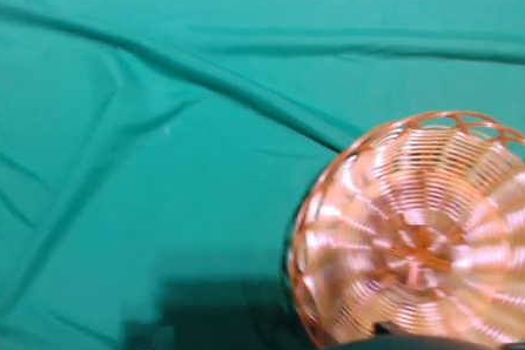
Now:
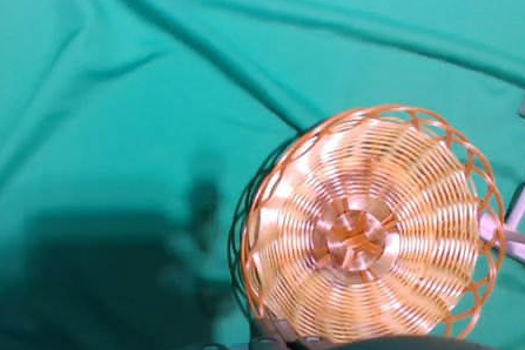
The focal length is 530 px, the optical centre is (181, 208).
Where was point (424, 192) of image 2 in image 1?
[489, 198]
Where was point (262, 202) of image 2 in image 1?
[307, 225]
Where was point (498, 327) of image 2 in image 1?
out of view
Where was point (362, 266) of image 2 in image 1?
[430, 283]
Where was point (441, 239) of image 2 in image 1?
[516, 246]
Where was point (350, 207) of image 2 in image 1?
[408, 222]
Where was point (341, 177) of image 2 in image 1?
[393, 193]
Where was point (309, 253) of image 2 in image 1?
[369, 274]
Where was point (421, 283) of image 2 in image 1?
[499, 296]
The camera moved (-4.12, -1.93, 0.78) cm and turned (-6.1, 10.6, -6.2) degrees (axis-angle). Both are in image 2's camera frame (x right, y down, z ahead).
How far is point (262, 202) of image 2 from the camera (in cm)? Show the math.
In image 1: (307, 225)
Lens distortion: small
Corrected for the turn = (307, 225) rotated by (6.1, -10.6, 6.2) degrees = (207, 177)
Parallax in x = 207 − 262 = -55 px
Pixels from centre = 207 − 181 = 26 px
Depth = (focal length × move right − pixels from centre × move ahead) ÷ parallax = (530 × (-4.12) − 26 × 0.78) ÷ (-55) = (-2183.6 − 20.28) ÷ (-55) = -2203.88 ÷ (-55) = 40.1 cm
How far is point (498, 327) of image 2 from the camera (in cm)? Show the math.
In image 1: out of view, so can't triangulate
Estimated depth ≈ 49.7 cm
